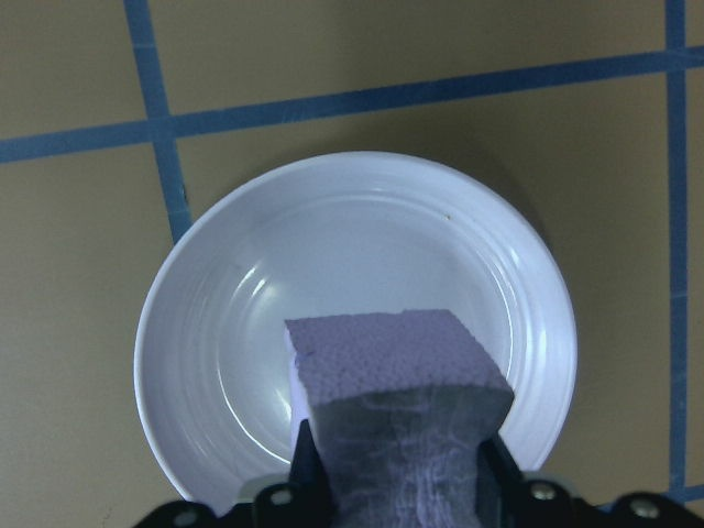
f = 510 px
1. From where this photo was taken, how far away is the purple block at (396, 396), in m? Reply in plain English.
The z-distance from the camera to the purple block at (396, 396) is 0.139 metres.
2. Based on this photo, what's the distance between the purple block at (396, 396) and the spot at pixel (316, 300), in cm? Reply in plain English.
A straight line from the purple block at (396, 396) to the spot at pixel (316, 300) would be 10.9 centimetres long.
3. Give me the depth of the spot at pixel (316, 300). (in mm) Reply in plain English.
The spot at pixel (316, 300) sits 242 millimetres from the camera.
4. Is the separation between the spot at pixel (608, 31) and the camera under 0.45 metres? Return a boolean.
true
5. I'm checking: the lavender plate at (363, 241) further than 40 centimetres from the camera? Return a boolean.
false
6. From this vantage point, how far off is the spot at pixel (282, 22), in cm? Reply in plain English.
From where the picture was taken, the spot at pixel (282, 22) is about 21.9 centimetres away.
